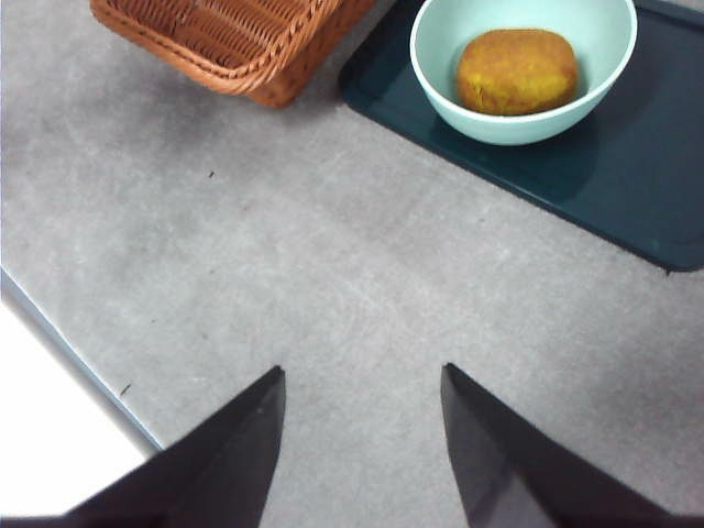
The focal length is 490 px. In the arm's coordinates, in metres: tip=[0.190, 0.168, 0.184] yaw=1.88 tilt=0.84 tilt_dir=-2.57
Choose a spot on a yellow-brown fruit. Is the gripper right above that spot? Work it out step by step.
Yellow-brown fruit: pixel (516, 72)
Spot straight below the gripper: (443, 443)
Gap right in the image ~ 0.059 m
Gap up in the image ~ 0.192 m
Image right, in the arm's axes = (cos(yaw), sin(yaw)) = (cos(1.88), sin(1.88)) = (-0.304, 0.953)
Image up, in the arm's axes = (-sin(yaw), cos(yaw)) = (-0.953, -0.304)
Move = gap right * image right + gap up * image up = 0.059 * (-0.304, 0.953) + 0.192 * (-0.953, -0.304) = (-0.201, -0.002) m
New position = tip + move = (0.190, 0.168) + (-0.201, -0.002) = (-0.011, 0.166) m
Distance to move = sqrt((-0.201)**2 + (-0.002)**2) = 0.201 m
Lined up (within 0.02 m)? 0.201 >= 0.02, so no
